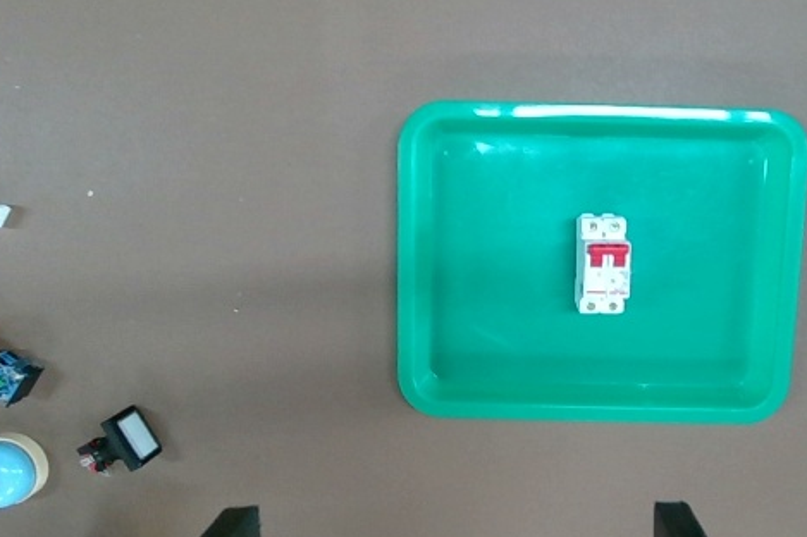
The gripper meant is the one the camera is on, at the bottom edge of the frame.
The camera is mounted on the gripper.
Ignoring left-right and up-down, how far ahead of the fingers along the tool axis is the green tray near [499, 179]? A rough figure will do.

about 42 centimetres

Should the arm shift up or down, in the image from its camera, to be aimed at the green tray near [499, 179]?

up

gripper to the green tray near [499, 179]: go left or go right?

right

